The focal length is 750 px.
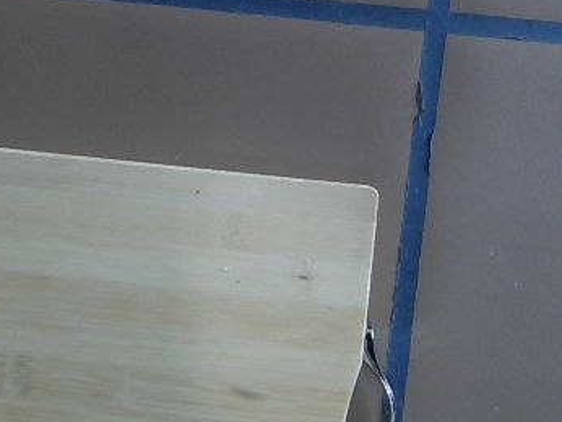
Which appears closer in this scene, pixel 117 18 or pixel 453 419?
pixel 117 18

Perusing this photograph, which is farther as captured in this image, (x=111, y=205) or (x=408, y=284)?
(x=408, y=284)

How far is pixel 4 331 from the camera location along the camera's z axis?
1.110ft

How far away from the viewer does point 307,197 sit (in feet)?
1.114

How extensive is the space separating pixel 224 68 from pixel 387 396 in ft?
0.562

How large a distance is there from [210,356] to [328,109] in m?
0.126

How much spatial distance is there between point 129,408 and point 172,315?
47mm

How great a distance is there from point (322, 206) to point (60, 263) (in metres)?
0.121

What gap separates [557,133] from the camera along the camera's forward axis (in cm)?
35.5

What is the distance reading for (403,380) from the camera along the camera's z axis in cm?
36.3

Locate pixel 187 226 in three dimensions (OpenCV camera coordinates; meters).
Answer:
(-0.042, 0.007, 0.338)

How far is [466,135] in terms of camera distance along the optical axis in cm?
35.4

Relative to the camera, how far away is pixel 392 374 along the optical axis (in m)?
0.363

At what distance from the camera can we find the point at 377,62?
1.144ft

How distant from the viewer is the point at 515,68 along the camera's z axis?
351mm

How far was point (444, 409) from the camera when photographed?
0.365 m

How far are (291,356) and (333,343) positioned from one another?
2.0 centimetres

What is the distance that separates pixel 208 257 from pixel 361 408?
103 millimetres

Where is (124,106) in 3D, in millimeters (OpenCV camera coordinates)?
(-73, -49, 346)

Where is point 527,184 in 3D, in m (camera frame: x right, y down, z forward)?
(0.115, -0.013, 0.357)
